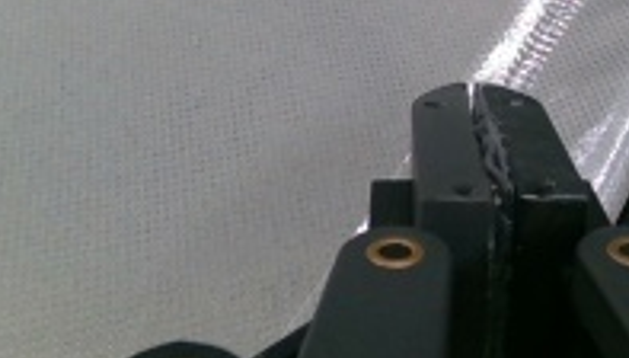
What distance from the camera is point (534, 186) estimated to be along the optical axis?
78 mm

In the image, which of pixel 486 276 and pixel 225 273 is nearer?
pixel 486 276

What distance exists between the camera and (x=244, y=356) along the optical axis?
0.343 feet

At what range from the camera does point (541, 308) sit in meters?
0.081

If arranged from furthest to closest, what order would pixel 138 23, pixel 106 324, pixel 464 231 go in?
pixel 138 23 > pixel 106 324 > pixel 464 231

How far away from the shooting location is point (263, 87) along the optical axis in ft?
0.403

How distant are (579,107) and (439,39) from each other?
0.028m

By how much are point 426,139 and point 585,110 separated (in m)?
0.040

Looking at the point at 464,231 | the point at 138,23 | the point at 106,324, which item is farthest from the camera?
the point at 138,23

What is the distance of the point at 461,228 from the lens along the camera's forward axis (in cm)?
7.8

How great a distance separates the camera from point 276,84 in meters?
0.123

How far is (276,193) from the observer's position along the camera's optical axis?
0.115 metres

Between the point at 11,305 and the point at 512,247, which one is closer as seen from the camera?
the point at 512,247

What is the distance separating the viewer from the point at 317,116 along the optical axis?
12.0 centimetres

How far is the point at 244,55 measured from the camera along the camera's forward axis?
0.125m

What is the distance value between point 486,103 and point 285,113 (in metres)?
0.038

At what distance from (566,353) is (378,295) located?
0.092 ft

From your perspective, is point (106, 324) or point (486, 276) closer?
point (486, 276)

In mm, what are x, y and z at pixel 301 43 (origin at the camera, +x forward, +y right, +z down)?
(126, -2, -25)

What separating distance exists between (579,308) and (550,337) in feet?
0.036

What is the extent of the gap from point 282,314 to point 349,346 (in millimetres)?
47

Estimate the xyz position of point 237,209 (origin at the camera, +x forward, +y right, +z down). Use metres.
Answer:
(0.114, -0.012, 0.005)

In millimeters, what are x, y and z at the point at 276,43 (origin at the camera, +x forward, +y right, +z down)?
(126, -7, -25)
